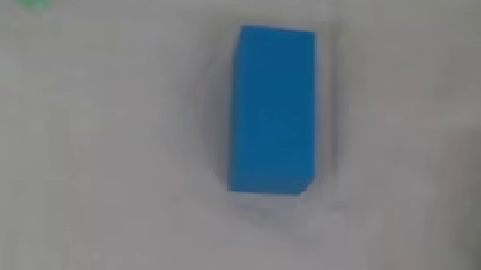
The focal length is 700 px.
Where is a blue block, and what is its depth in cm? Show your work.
Position in the image: (273, 147)
Endpoints: (271, 193), (276, 29)
Apparent size = sqrt((276 - 271)**2 + (193 - 29)**2) = 164 px
Physical size ~ 8.4 cm
Distance from the camera = focal length * physical size / apparent size = 700 * 8.4 / 164 = 35.9 cm
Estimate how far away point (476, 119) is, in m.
0.398
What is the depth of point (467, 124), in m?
0.396
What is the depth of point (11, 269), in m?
0.346
